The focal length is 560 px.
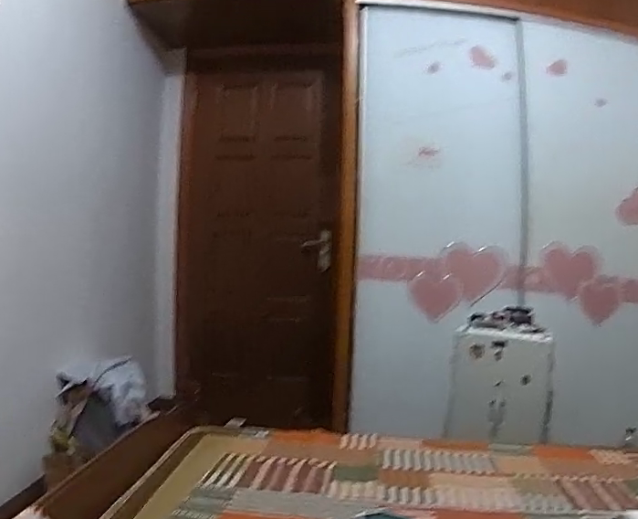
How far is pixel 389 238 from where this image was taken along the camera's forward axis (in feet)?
7.39

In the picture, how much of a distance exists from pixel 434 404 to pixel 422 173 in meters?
0.94

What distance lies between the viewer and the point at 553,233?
2.19 metres

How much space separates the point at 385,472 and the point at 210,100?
2.33 m

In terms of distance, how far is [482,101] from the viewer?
7.306ft

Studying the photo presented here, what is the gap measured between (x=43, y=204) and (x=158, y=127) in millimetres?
1216

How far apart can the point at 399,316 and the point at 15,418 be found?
1.48 meters

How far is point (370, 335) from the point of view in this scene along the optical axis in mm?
2250

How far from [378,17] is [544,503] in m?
2.00

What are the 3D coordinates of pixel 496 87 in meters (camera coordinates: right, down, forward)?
(0.739, -0.752, 2.221)

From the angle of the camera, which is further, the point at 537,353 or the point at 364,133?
the point at 364,133

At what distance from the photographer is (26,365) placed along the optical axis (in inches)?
63.79

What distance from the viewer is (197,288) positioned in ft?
9.51

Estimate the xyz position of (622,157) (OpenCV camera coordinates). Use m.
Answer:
(1.297, -0.502, 2.159)

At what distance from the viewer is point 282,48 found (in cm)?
289.0

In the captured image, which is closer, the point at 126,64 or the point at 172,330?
the point at 126,64

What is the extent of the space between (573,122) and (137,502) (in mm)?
2165

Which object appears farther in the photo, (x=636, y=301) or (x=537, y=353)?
(x=636, y=301)

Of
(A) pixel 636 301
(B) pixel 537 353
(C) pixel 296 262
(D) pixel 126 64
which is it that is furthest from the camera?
(C) pixel 296 262

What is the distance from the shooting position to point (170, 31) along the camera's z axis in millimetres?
2683

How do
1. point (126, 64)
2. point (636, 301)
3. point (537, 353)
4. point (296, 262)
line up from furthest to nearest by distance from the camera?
1. point (296, 262)
2. point (126, 64)
3. point (636, 301)
4. point (537, 353)

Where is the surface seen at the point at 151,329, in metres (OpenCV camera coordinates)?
(-0.872, 0.345, 2.819)

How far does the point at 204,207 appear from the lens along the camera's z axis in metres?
2.91
